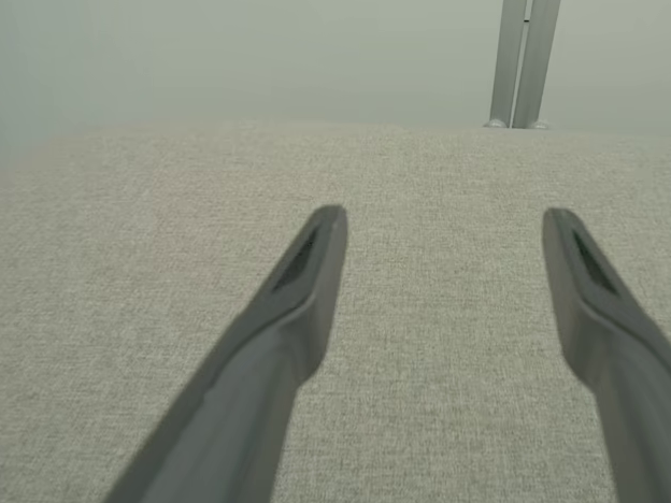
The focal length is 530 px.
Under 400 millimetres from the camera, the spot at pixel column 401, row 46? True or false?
False
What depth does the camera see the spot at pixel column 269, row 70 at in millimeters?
Depth: 759 millimetres.
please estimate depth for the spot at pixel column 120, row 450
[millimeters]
It's roughly 227 millimetres from the lens.
